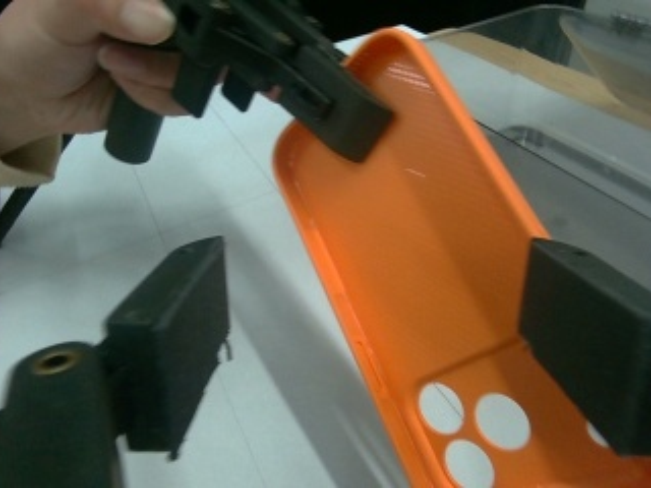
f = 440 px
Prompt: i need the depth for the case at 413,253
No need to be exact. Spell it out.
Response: Fifteen centimetres.

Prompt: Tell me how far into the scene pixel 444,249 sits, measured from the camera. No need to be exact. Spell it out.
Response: Fourteen centimetres.

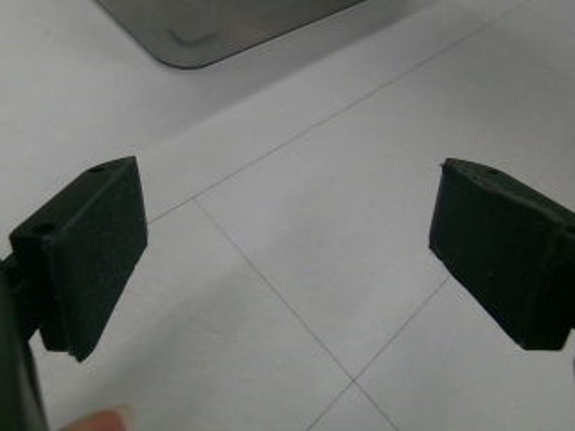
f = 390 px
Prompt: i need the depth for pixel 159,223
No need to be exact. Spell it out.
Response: Fifteen centimetres.

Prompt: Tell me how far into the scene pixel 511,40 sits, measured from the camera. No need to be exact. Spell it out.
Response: Twenty-eight centimetres.

